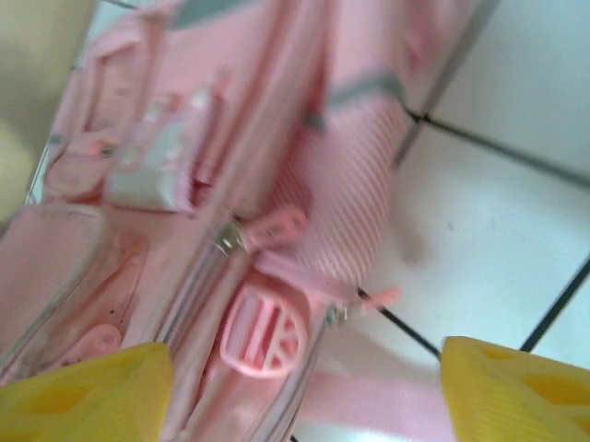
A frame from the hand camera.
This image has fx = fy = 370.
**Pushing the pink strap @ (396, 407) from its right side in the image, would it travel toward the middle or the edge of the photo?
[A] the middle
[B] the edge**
A

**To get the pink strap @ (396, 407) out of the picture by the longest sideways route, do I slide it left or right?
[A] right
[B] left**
B

